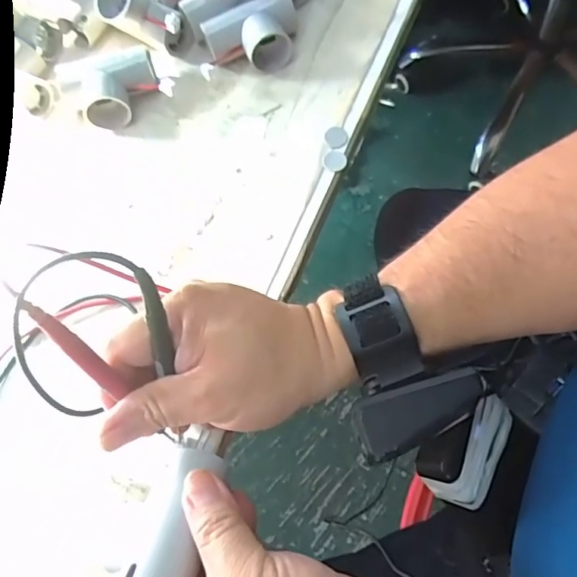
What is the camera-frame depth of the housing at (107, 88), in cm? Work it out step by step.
Opposite edges: (59, 83), (151, 59)
Physical span parallel to the image plane ≈ 7.5 cm
Span in pixels = √((151 - 59)² + (83 - 59)²) = 95 px
Focal length ≈ 530 px
Depth = focal length · physical span / span in pixels = 530 · 7.5 / 95 = 41.8 cm
